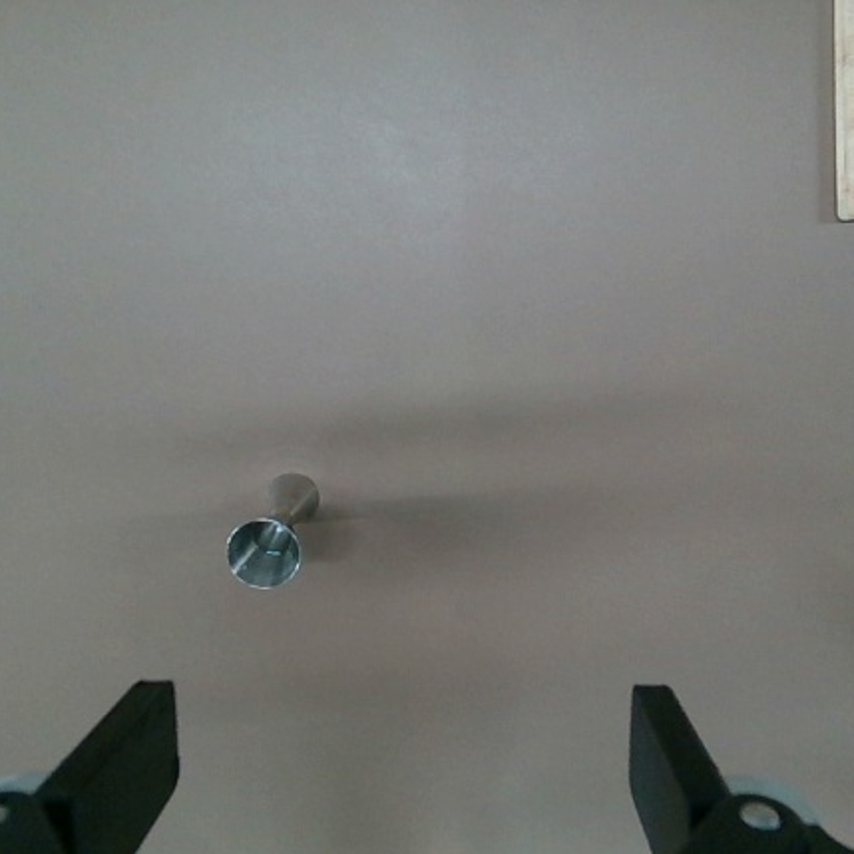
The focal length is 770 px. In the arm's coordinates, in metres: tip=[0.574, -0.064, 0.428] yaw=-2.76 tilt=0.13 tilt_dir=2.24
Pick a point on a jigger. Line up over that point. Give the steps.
Jigger: at (265, 554)
Going straight down, the gripper lands at: (421, 365)
Gap right in the image ≈ -0.106 m
Gap up in the image ≈ -0.107 m
Image right, in the arm's axes = (cos(yaw), sin(yaw)) = (cos(-2.76), sin(-2.76)) = (-0.928, -0.372)
Image up, in the arm's axes = (-sin(yaw), cos(yaw)) = (0.372, -0.928)
Move = gap right × image right + gap up × image up = -0.106 × (-0.928, -0.372) + (-0.107) × (0.372, -0.928) = (0.059, 0.139) m
New position = tip + move = (0.574, -0.064) + (0.059, 0.139) = (0.633, 0.075) m
Distance to move = √(0.059² + 0.139²) = 0.151 m
Lined up before the move (within 0.02 m)? 0.151 ≥ 0.02, so no
